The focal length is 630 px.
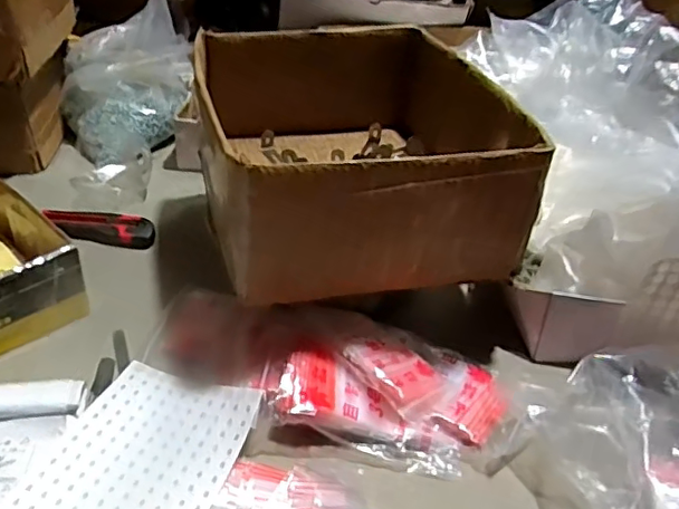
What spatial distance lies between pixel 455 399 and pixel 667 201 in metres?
0.220

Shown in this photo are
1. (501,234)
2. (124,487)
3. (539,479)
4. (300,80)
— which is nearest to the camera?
(124,487)

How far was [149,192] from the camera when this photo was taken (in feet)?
2.461

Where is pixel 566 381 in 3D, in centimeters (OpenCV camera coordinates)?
(17.9, 10.1, 51.5)

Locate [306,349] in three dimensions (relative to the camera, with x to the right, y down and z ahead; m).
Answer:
(-0.027, 0.076, 0.500)

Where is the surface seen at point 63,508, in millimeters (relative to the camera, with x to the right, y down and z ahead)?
(-180, 165, 392)

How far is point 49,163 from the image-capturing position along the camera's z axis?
2.569ft

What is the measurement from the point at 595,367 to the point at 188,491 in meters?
0.330

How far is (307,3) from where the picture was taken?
91.9 centimetres

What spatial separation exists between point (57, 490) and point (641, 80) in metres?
0.586

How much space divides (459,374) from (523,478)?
95 millimetres

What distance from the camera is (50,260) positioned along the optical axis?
1.693 ft

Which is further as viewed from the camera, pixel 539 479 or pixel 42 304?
pixel 42 304

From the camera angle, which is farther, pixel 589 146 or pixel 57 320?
pixel 589 146

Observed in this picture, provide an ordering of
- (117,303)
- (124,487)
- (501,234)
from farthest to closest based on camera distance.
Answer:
(117,303) > (501,234) > (124,487)

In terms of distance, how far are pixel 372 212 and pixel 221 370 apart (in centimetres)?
17.4

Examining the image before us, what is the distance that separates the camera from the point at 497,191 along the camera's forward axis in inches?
18.99

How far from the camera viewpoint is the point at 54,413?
0.451 m

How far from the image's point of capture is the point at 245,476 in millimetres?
426

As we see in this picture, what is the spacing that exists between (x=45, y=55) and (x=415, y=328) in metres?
0.535

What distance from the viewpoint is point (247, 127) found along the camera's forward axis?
2.329 feet

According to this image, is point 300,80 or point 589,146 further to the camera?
point 300,80

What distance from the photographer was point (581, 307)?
539mm
